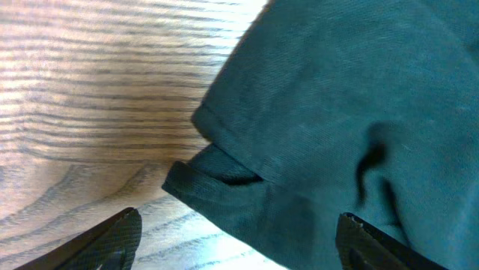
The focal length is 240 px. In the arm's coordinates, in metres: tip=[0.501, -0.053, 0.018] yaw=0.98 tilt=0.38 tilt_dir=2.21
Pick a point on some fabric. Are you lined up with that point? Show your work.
Fabric: at (334, 116)
Going straight down, the gripper lands at: (233, 204)
Error right in the picture ~ 0.046 m
Error up in the picture ~ 0.041 m
Picture right, in the arm's axes = (cos(yaw), sin(yaw)) = (cos(0.98), sin(0.98)) = (0.557, 0.830)
Picture up, in the arm's axes = (-sin(yaw), cos(yaw)) = (-0.830, 0.557)
Move = error right * picture right + error up * picture up = 0.046 * (0.557, 0.830) + 0.041 * (-0.830, 0.557) = (-0.008, 0.061) m
Goal = tip + move = (0.501, -0.053) + (-0.008, 0.061) = (0.493, 0.008) m
Distance to move = sqrt((-0.008)**2 + 0.061**2) = 0.062 m
Lined up (within 0.02 m)? 0.062 >= 0.02, so no
